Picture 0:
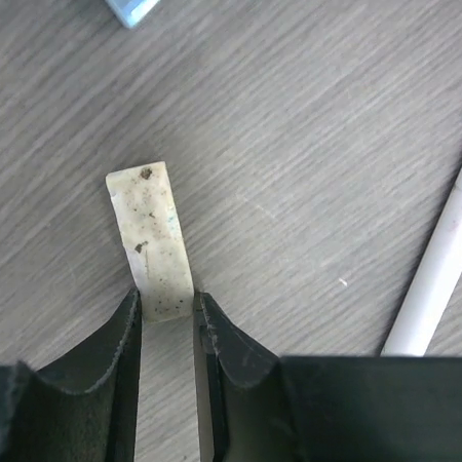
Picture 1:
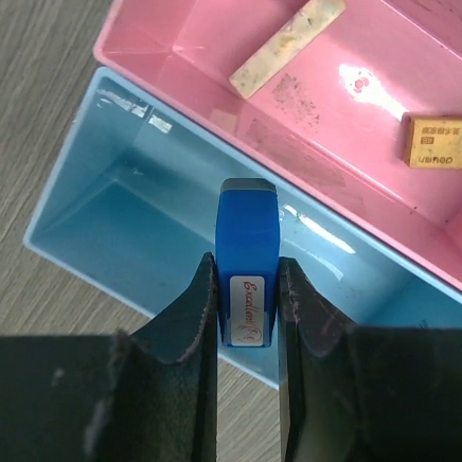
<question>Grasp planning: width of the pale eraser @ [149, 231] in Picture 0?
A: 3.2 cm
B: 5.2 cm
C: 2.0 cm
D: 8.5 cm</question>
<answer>C</answer>
